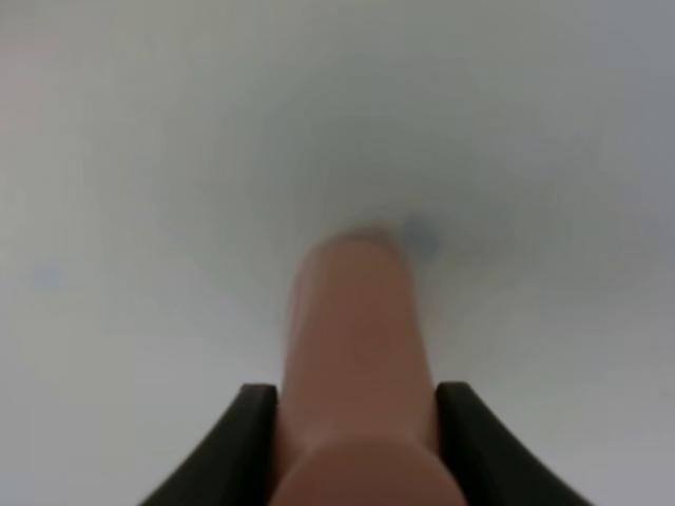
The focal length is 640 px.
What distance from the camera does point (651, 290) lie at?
0.171 m

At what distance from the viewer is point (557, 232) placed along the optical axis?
16.4cm

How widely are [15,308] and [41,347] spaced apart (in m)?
0.013

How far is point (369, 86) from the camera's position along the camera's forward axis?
0.149m

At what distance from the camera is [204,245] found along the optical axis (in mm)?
162

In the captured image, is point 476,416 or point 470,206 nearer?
point 476,416

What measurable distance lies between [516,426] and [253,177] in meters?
0.104

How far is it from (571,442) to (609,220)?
69 millimetres

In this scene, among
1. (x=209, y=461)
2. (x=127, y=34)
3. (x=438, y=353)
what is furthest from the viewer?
(x=438, y=353)

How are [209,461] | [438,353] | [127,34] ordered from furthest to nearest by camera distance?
[438,353]
[127,34]
[209,461]

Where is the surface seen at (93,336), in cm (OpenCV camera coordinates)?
(-6.5, 2.2, 17.2)

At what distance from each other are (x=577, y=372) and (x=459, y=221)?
0.058m

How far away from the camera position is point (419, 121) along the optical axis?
15.2cm

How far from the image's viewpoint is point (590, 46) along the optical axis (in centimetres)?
14.7

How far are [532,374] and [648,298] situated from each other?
0.036 m

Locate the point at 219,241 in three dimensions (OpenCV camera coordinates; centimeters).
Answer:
(-3.0, -0.3, 16.2)

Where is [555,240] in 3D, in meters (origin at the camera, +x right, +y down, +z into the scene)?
(0.055, -0.004, 0.165)

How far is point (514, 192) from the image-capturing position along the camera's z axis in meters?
0.159

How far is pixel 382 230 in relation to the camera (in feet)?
0.532

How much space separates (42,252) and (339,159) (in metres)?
0.078

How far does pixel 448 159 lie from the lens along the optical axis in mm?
156

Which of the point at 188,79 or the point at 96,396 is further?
the point at 96,396

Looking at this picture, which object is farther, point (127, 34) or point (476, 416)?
point (127, 34)
